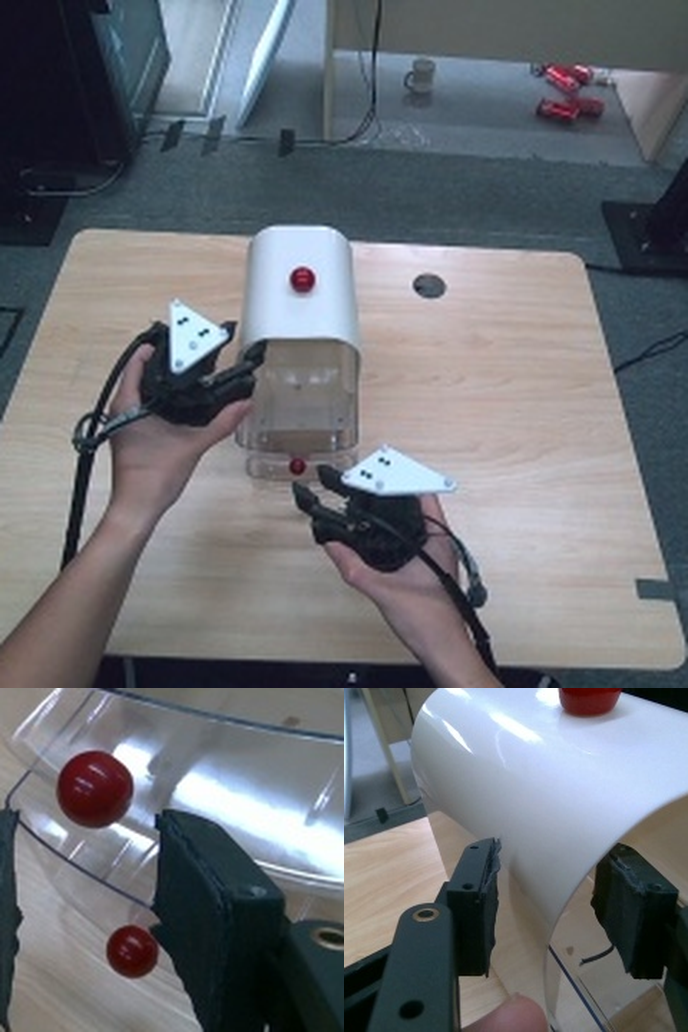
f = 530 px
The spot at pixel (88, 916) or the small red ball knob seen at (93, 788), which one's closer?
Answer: The small red ball knob seen at (93, 788).
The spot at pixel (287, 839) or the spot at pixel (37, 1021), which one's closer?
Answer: The spot at pixel (37, 1021).
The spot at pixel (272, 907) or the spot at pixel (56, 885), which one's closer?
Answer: The spot at pixel (272, 907).
